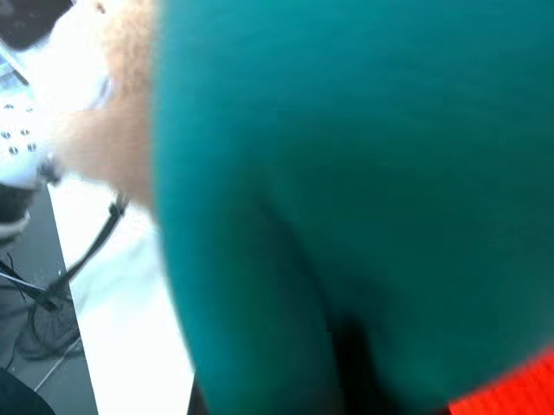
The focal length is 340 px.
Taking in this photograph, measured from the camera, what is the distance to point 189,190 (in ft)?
0.19

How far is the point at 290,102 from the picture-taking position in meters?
0.06

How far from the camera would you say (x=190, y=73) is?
0.06 meters

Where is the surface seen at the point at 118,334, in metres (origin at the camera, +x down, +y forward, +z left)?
(0.114, 0.304, 0.139)

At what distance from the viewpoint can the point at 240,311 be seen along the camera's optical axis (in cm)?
5.6

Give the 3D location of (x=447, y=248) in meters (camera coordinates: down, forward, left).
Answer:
(0.006, 0.053, -0.027)

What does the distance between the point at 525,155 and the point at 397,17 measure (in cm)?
2.8

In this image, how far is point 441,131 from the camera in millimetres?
51

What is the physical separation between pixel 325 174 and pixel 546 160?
32mm

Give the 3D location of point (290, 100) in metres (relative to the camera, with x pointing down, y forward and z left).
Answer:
(-0.017, 0.056, -0.003)

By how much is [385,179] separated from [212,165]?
0.03 m

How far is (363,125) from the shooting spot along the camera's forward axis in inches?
2.17

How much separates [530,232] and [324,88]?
0.126ft

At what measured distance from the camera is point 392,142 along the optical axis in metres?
0.05

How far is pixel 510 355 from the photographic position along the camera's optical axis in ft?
0.19

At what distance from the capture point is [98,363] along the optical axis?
28.7 centimetres
